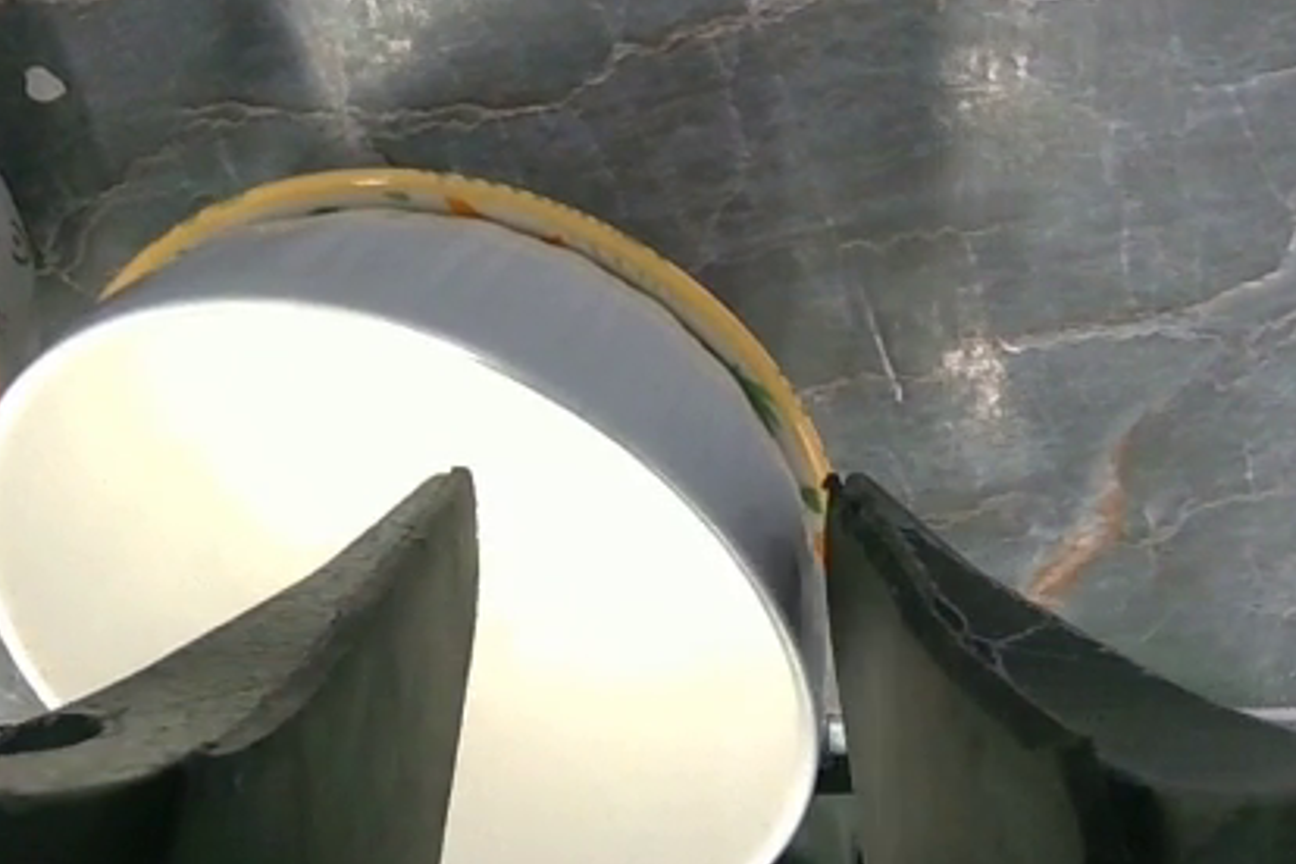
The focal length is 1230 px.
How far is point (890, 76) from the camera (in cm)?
19.8
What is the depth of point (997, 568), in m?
0.240
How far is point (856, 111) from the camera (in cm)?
20.1
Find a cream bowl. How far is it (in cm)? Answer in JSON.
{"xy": [242, 408], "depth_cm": 17.2}
